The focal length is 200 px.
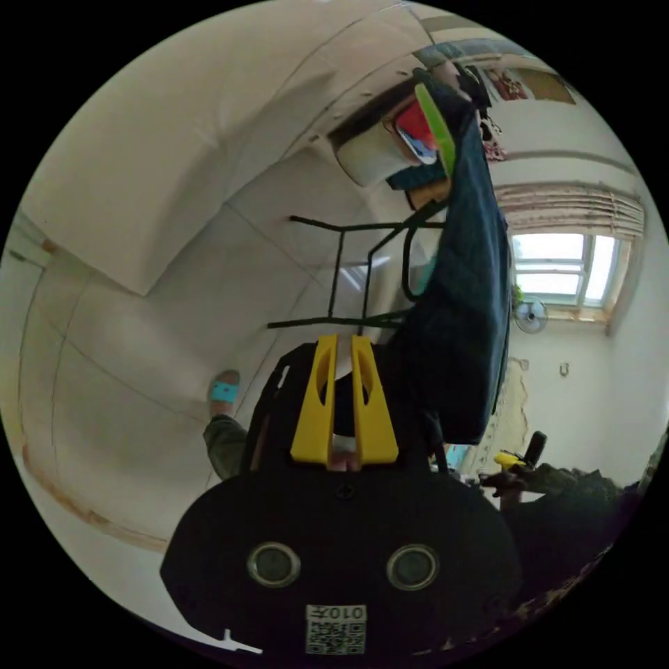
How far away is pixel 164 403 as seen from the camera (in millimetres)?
497

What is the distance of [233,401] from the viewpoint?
0.65 meters
